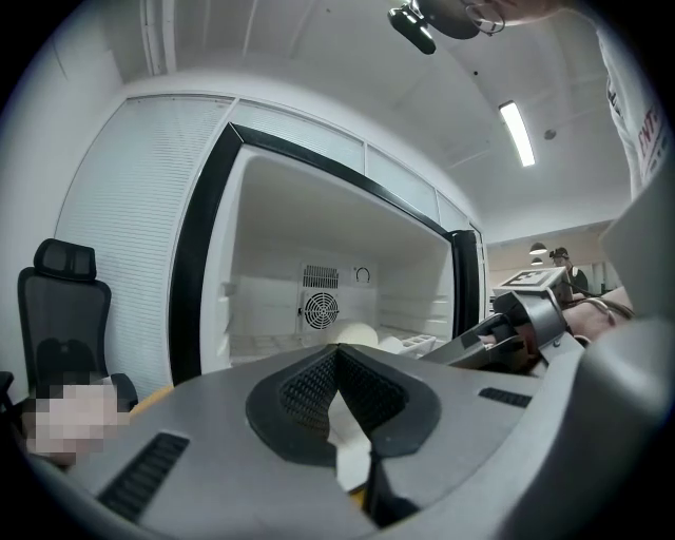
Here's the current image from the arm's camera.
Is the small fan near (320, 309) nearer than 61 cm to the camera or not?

yes

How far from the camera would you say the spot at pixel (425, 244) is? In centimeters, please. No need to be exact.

I'd say 28 cm.

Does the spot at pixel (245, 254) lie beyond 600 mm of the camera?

no

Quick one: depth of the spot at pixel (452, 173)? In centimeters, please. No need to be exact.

Its depth is about 209 cm.

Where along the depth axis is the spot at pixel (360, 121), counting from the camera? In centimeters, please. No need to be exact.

Roughly 121 cm.

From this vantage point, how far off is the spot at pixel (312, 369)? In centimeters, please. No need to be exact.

8 cm.

